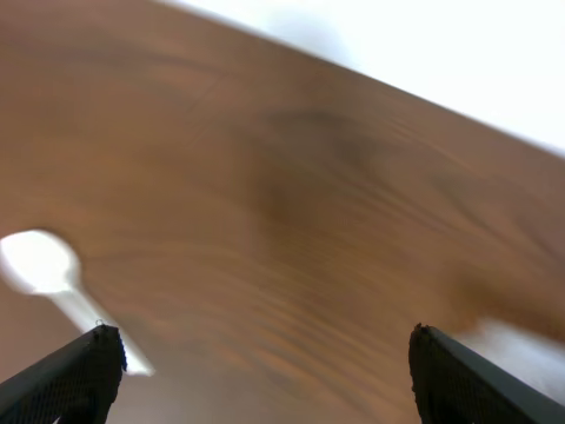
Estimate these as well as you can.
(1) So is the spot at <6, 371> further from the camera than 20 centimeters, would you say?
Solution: yes
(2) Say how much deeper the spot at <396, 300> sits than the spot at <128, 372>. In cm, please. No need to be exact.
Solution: approx. 6 centimeters
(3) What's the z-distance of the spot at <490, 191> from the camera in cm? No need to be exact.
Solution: approx. 44 centimeters
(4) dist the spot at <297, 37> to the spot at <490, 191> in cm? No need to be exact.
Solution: approx. 28 centimeters
